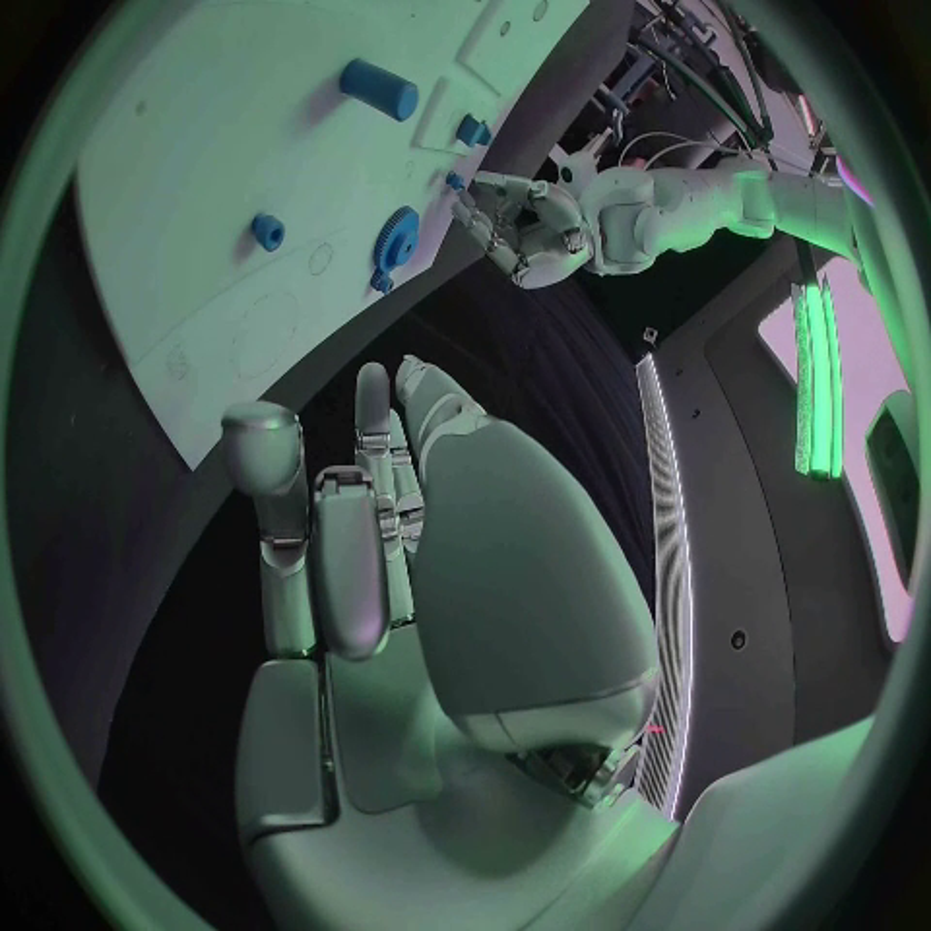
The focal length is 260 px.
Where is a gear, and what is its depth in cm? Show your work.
Position in the image: (398, 237)
Endpoints: (374, 288), (413, 210)
Size in pixels = sqrt((413 - 374)**2 + (288 - 210)**2) = 87 px
True size ~ 7.7 cm
Distance from the camera = focal length * true size / size in pixels = 260 * 7.7 / 87 = 23.0 cm
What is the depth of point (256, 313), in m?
0.132
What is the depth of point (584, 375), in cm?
151.1
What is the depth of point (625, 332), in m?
2.482
